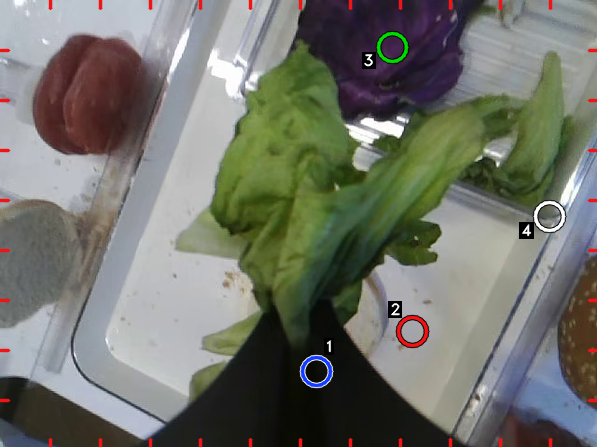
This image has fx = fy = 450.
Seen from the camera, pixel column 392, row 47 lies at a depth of 26.0cm.
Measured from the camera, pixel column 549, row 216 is 26.0cm away.
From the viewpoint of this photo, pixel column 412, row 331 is 29.5cm away.
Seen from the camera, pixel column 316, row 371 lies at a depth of 8.5cm.
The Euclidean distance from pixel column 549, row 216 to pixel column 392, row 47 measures 13.1cm.
